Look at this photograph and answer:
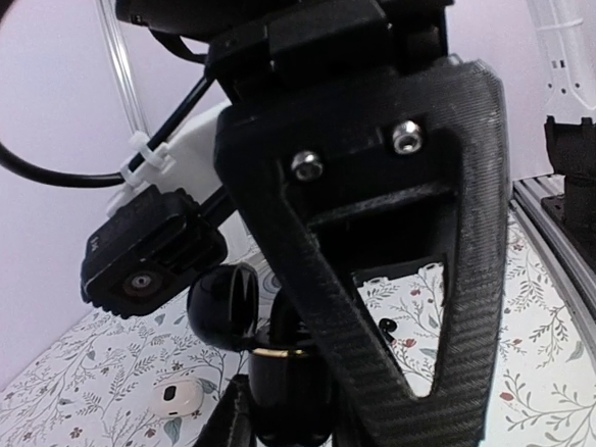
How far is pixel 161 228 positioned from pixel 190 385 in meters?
0.242

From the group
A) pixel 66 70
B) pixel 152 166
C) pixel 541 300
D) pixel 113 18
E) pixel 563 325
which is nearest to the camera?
pixel 152 166

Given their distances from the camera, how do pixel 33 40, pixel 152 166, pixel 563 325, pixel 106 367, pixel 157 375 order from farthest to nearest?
1. pixel 33 40
2. pixel 106 367
3. pixel 157 375
4. pixel 563 325
5. pixel 152 166

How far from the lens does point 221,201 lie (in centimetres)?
12.6

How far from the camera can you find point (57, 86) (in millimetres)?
526

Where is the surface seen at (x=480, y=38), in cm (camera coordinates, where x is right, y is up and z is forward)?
(31.1, 31.1, 47.8)

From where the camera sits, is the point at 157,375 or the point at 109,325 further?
the point at 109,325

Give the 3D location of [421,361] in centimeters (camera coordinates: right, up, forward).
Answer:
(10.7, -12.0, 27.3)

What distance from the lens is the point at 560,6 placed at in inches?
9.07

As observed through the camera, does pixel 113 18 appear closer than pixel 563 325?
No

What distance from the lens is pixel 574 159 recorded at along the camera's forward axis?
0.999 ft

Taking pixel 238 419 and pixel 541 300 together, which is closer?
pixel 238 419

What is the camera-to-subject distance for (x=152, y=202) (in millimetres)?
120

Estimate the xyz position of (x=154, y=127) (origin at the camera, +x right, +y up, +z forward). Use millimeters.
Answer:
(-327, 219, 729)

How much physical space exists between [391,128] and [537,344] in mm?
283

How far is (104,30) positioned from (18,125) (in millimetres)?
333

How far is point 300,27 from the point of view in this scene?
0.065 metres

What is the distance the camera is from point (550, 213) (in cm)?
40.3

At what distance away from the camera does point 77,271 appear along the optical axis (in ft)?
1.793

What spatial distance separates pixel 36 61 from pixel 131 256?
0.645 meters

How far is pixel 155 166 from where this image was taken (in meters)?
0.133

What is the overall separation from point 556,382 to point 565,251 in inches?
7.73

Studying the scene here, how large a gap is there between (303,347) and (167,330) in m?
0.422
